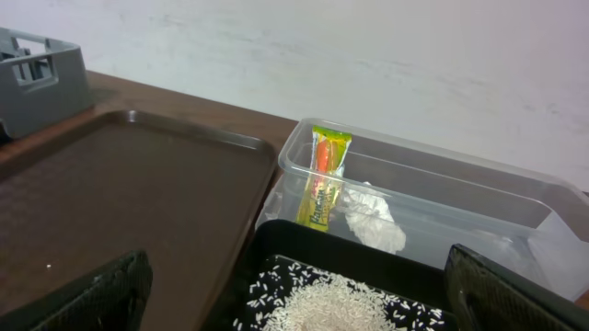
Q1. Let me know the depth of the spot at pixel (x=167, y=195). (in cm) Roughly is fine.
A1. 36 centimeters

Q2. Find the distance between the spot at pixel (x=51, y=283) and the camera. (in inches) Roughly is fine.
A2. 10 inches

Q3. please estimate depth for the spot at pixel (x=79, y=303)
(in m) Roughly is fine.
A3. 0.07 meters

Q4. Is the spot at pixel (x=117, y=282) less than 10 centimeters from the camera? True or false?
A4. true

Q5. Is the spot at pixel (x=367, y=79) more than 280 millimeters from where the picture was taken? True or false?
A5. true

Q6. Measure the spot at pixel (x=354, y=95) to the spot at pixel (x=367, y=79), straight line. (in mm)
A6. 37 millimeters

